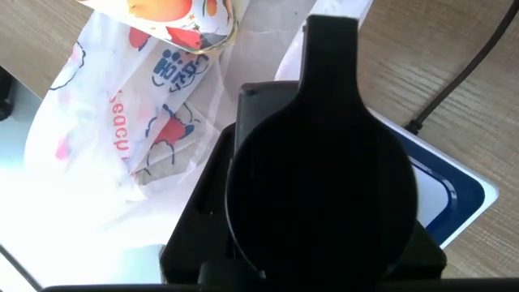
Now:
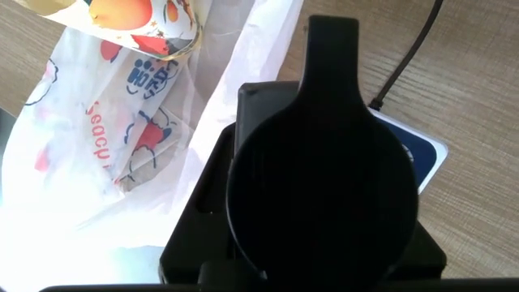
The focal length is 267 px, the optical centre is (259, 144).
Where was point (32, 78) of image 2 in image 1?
[57, 57]
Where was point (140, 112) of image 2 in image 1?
[164, 106]
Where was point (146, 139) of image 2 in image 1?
[166, 134]
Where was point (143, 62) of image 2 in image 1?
[171, 53]
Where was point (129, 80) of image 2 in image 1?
[155, 71]
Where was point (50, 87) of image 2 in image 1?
[76, 72]
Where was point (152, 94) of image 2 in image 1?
[178, 88]
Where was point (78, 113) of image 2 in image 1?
[101, 102]
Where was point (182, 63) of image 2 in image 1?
[213, 59]
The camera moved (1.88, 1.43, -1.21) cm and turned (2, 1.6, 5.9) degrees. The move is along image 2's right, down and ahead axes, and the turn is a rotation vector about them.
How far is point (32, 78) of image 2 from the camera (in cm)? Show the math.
In image 1: (57, 57)
Lens distortion: small
With the camera's turn undone = (57, 57) rotated by (-2, -1.6, -5.9) degrees = (39, 87)
Parallax in y = 87 − 78 = 9 px, too small to triangulate
Depth ≈ 32.8 cm
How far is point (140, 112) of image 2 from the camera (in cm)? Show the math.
In image 1: (164, 106)
Lens distortion: small
With the camera's turn undone = (164, 106) rotated by (-2, -1.6, -5.9) degrees = (153, 125)
Parallax in x = 153 − 140 = 13 px
Pixels from centre = 153 − 259 = -106 px
Depth = (focal length × move right − pixels from centre × move ahead) ÷ parallax = (267 × 1.88 − (-106) × (-1.21)) ÷ 13 = (501.96 − 128.26) ÷ 13 = 373.7 ÷ 13 = 28.7 cm
